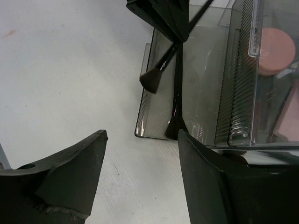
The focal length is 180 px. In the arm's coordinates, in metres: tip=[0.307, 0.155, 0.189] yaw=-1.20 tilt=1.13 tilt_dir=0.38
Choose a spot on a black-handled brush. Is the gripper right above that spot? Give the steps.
Black-handled brush: pixel (152, 80)
Going straight down, the gripper lands at: (146, 148)
Offset right in the image: about 0.009 m
Offset up in the image: about 0.083 m
Image right, in the arm's axes = (cos(yaw), sin(yaw)) = (cos(-1.20), sin(-1.20)) = (0.362, -0.932)
Image up, in the arm's axes = (-sin(yaw), cos(yaw)) = (0.932, 0.362)
Move = offset right * image right + offset up * image up = 0.009 * (0.362, -0.932) + 0.083 * (0.932, 0.362) = (0.081, 0.022) m
New position = tip + move = (0.307, 0.155) + (0.081, 0.022) = (0.388, 0.177) m
Distance to move = sqrt(0.081^2 + 0.022^2) = 0.084 m
Lined up (within 0.02 m)? 0.084 >= 0.02, so no
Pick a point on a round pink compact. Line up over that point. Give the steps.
Round pink compact: pixel (275, 44)
Going straight down, the gripper lands at: (146, 148)
Offset right in the image: about 0.150 m
Offset up in the image: about 0.111 m
Image right, in the arm's axes = (cos(yaw), sin(yaw)) = (cos(-1.20), sin(-1.20)) = (0.362, -0.932)
Image up, in the arm's axes = (-sin(yaw), cos(yaw)) = (0.932, 0.362)
Move = offset right * image right + offset up * image up = 0.150 * (0.362, -0.932) + 0.111 * (0.932, 0.362) = (0.158, -0.100) m
New position = tip + move = (0.307, 0.155) + (0.158, -0.100) = (0.465, 0.055) m
Distance to move = sqrt(0.158^2 + (-0.100)^2) = 0.187 m
Lined up already (within 0.02 m)? 0.187 >= 0.02, so no
